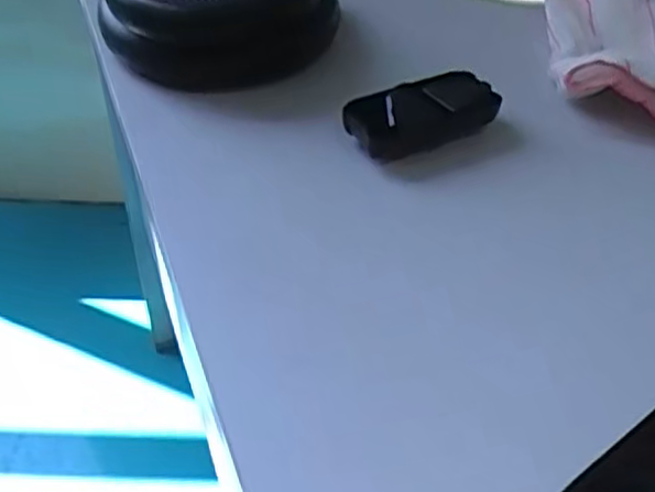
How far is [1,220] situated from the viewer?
5.056 feet

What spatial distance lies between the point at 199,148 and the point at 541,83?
0.937 feet

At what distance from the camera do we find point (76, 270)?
4.883ft

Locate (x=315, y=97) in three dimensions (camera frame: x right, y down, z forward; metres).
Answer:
(-0.010, -0.114, 0.578)

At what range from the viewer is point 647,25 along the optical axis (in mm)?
623

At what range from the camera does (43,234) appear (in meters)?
1.542

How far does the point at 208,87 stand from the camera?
0.576 meters

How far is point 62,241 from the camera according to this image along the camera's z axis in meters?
1.537

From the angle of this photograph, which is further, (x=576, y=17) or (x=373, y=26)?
(x=373, y=26)

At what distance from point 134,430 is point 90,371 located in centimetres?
14.8

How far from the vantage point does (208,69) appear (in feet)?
1.849

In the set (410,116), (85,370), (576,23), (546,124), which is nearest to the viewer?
(410,116)

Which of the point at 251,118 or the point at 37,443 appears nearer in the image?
the point at 251,118

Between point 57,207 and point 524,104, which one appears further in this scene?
point 57,207

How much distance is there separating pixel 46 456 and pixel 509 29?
90.9cm

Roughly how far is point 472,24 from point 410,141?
275 millimetres

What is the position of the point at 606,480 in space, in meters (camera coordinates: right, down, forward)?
(0.126, 0.106, 0.345)

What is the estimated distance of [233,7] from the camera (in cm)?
54.7

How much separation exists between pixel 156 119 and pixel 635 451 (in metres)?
0.445

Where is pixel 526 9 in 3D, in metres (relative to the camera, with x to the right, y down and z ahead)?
(0.187, -0.222, 0.711)

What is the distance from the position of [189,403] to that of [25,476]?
0.885ft

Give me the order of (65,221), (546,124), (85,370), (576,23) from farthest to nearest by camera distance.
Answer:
(65,221)
(85,370)
(576,23)
(546,124)

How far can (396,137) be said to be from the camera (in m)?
0.527
